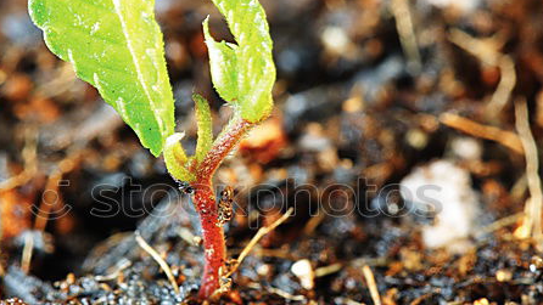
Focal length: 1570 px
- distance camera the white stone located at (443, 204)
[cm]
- Roughly 11.7 centimetres from the viewpoint.
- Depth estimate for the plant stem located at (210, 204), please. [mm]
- 102 millimetres or so.
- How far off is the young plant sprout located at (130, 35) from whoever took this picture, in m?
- I'd estimate 0.099 metres.
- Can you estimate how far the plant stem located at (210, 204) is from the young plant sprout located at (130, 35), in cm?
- approx 1.2 centimetres
